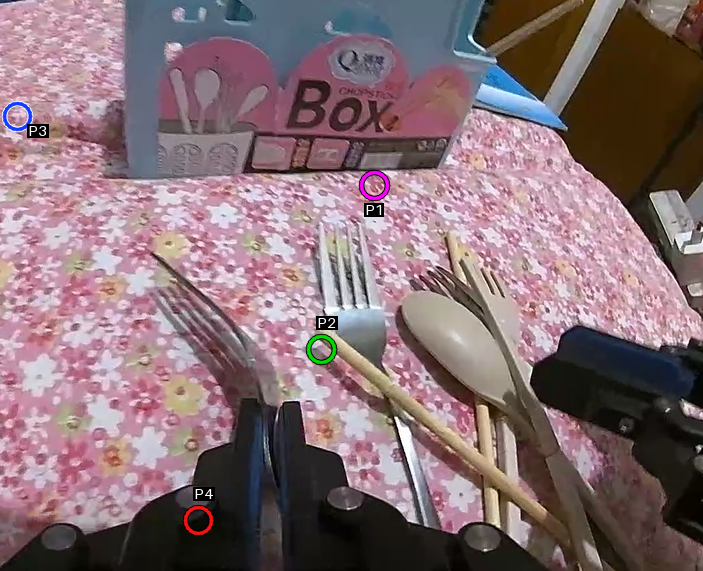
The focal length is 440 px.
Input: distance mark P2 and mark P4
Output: Somewhere around 87 millimetres.
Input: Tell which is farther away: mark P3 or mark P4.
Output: Mark P3.
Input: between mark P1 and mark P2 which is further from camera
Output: It's mark P1.
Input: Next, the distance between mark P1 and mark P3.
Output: Best guess: 204 millimetres.
